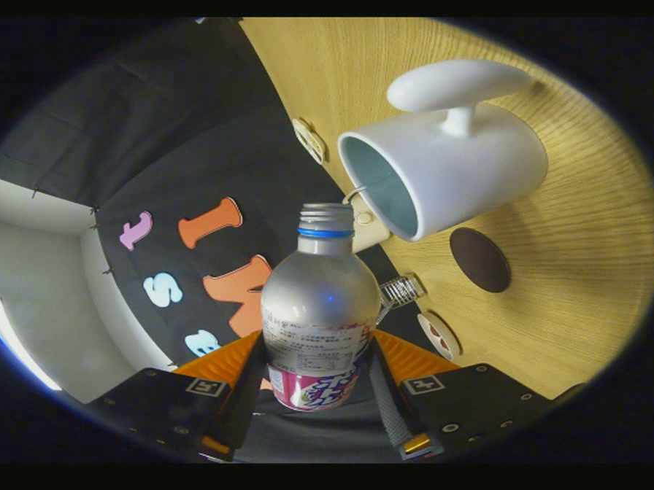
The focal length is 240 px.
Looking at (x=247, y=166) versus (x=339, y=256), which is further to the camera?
(x=247, y=166)

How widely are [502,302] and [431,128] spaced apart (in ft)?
0.742

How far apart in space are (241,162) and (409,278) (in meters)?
0.738

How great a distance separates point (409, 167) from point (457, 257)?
8.89 inches

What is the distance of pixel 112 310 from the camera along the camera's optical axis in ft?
3.559

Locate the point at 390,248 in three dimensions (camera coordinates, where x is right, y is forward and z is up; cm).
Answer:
(15.4, 57.0, -0.9)

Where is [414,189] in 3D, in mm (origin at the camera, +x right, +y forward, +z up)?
(34, 86, 24)

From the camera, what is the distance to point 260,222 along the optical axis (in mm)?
836

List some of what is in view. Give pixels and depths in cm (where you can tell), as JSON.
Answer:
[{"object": "white cup", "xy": [441, 171], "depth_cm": 8.4}, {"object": "round white disc", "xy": [438, 335]}, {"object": "dark round coaster", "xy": [479, 259], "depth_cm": 21.3}, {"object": "silver bottle", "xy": [313, 306], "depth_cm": 9.8}, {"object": "wooden table", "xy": [579, 233]}]

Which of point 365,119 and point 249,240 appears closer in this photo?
point 365,119

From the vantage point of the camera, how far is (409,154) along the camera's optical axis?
0.279 feet

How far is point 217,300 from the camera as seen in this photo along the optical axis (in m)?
0.851

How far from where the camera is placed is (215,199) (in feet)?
2.711

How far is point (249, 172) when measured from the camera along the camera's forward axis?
820 mm

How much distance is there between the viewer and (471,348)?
35.2cm

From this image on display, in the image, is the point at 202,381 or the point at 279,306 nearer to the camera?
the point at 202,381

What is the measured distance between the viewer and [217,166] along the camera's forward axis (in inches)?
31.97

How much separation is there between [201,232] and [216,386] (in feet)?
2.934
